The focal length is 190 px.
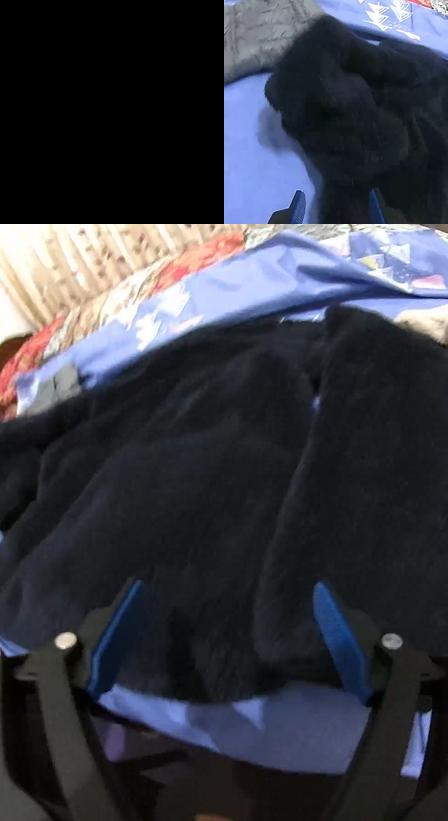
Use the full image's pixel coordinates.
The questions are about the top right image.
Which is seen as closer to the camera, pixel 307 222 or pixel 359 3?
pixel 307 222

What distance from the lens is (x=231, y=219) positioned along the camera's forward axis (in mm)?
178

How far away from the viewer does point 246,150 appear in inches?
9.79

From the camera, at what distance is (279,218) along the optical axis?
0.08 metres

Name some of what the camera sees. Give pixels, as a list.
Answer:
- dark navy fleece coat (411, 130)

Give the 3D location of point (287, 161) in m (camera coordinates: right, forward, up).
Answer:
(-0.068, 0.246, -0.067)

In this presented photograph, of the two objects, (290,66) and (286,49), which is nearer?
(290,66)

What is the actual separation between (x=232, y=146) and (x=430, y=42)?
0.63 metres

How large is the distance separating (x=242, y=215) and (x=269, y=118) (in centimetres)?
15.9

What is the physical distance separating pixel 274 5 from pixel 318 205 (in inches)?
17.75

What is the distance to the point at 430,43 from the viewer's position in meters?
0.55

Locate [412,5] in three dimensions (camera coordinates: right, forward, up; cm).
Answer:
(27.1, 56.1, 40.5)

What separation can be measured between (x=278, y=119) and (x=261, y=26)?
228 millimetres

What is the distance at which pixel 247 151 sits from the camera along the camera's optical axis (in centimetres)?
24.8

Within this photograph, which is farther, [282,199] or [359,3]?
[359,3]

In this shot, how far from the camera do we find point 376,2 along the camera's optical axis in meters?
0.55

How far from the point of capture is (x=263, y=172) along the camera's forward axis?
0.755 ft

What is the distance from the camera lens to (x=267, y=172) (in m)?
0.23
